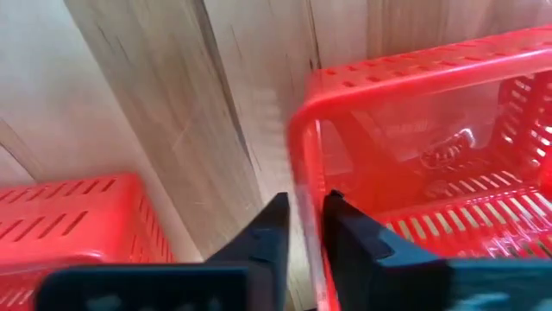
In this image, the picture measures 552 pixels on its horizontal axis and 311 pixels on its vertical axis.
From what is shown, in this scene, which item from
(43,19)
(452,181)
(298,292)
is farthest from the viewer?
(298,292)

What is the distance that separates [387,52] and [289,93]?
0.139 ft

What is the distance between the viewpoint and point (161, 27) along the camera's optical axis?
9.7 centimetres

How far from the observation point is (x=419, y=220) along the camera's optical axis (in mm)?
138

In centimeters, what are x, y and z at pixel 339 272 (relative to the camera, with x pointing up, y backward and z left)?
(-3.5, -8.5, -1.8)

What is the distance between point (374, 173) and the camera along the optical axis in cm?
13.2

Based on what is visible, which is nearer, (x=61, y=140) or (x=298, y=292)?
(x=61, y=140)

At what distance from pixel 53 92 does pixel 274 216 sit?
3.82 inches

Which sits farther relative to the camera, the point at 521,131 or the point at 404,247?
the point at 521,131

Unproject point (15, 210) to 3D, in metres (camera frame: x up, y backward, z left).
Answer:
(-0.020, -0.103, 0.099)

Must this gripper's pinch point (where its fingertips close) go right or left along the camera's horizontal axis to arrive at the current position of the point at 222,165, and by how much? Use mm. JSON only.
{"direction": "left", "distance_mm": 38}

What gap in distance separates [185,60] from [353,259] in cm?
8.9

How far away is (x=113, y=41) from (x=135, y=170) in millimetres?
56

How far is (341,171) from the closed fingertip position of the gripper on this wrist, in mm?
30

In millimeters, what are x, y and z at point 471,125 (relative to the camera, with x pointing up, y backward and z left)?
(14, -124, -85)

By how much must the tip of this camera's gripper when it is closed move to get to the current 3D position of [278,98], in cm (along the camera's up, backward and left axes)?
(4.3, -0.8, 1.2)

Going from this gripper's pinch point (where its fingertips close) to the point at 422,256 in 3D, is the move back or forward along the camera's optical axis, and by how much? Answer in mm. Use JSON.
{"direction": "back", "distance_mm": 48}

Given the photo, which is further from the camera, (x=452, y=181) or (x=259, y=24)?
(x=452, y=181)

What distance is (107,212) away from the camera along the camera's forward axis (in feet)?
0.323

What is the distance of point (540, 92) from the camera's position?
0.117 meters

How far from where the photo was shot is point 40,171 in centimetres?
12.3

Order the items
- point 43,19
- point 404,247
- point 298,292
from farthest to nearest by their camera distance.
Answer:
1. point 298,292
2. point 43,19
3. point 404,247

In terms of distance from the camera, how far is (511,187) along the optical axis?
0.454ft

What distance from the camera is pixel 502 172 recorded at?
5.38 inches

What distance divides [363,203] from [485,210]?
0.192ft

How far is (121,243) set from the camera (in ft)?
0.308

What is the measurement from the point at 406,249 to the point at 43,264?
0.101 metres
